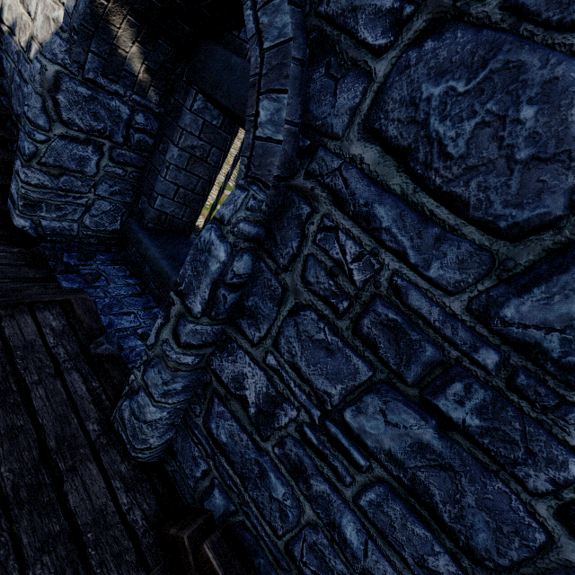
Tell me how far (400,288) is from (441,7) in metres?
1.18

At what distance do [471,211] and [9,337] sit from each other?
3.84 m

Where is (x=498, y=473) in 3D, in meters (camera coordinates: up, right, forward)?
(-0.76, 0.87, 1.18)

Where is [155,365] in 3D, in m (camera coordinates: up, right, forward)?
(-0.56, -0.95, 2.08)

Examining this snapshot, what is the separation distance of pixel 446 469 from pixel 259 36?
2.38 metres

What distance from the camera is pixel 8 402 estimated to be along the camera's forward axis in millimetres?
2361

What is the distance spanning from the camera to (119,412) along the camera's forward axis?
8.00 feet

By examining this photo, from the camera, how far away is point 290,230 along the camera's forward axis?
1.67 meters

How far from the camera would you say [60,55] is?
9.53ft

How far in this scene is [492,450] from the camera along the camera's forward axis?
3.89 ft

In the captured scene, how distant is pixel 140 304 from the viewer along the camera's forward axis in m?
4.07

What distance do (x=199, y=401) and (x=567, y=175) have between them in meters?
2.43

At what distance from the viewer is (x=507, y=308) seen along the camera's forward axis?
1.13 m

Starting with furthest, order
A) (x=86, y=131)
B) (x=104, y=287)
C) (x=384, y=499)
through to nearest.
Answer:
1. (x=104, y=287)
2. (x=86, y=131)
3. (x=384, y=499)

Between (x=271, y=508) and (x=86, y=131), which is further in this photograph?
(x=86, y=131)

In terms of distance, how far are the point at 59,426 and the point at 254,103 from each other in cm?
292

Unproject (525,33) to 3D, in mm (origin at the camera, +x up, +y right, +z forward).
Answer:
(925, 866, 1048)

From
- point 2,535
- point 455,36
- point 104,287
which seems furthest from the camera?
point 104,287

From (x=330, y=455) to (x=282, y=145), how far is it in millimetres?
1730

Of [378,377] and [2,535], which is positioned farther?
[2,535]

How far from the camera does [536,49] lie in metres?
1.03

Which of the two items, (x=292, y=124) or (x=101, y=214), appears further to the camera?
(x=101, y=214)

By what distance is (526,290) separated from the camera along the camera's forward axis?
1092 mm
